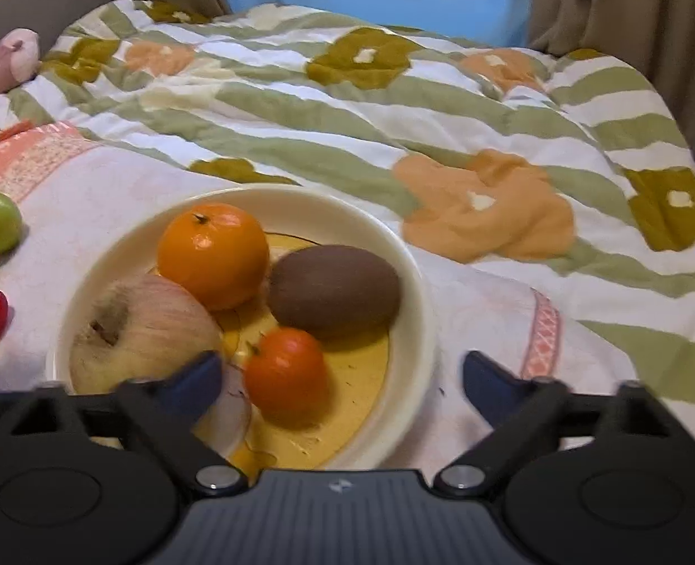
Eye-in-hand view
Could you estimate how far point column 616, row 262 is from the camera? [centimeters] ~46.8cm
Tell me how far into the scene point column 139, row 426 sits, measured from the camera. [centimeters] ~7.1cm
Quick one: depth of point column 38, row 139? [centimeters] ~39.4cm
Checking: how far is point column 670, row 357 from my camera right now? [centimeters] ~35.4cm
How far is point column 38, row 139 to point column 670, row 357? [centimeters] ~79.1cm
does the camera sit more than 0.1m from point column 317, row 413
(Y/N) Y
